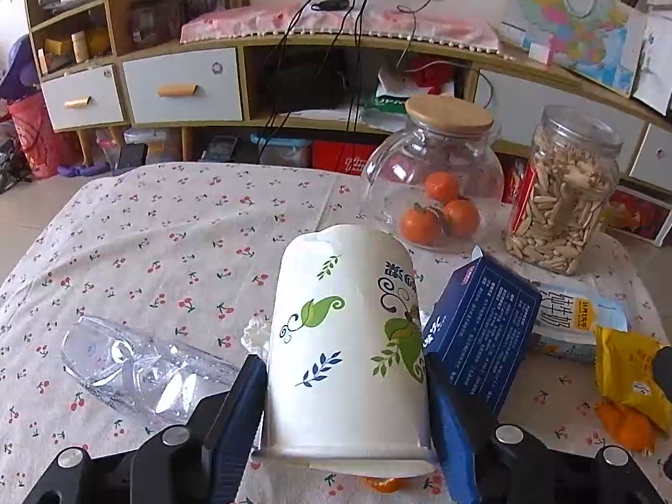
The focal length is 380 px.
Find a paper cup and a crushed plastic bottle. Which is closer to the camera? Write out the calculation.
Paper cup: at (349, 381), depth: about 9.2 cm
Crushed plastic bottle: at (150, 378), depth: about 20.2 cm
Comparison: 9.2 < 20.2
Closer to the camera: paper cup
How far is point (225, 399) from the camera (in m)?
0.089
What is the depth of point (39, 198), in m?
1.020
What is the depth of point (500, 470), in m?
0.068
